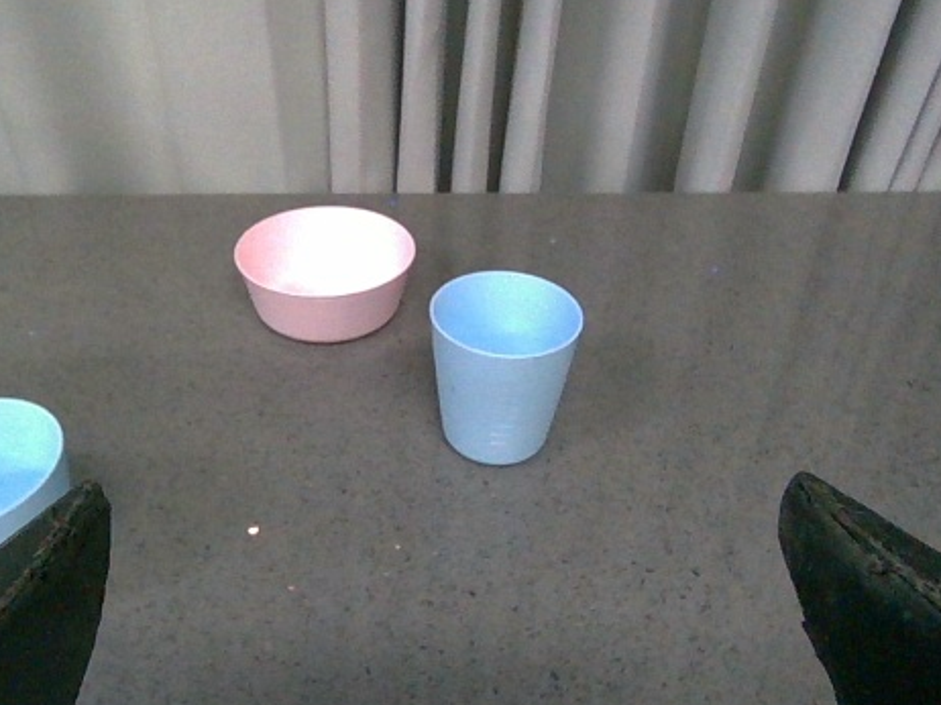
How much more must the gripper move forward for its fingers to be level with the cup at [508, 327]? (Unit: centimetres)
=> 30.9 centimetres
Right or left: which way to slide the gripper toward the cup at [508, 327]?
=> right
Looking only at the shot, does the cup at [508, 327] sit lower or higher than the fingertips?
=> higher
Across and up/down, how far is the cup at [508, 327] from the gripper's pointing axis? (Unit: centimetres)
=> right by 6.4 centimetres; down by 15.9 centimetres
